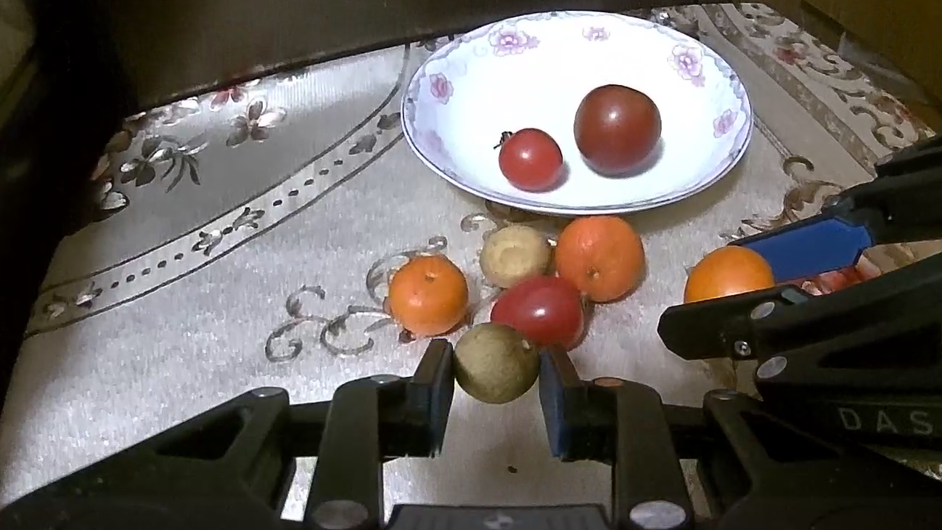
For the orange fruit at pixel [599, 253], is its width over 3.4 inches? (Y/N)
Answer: N
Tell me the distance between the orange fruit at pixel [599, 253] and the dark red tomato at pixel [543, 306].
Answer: 1.2 inches
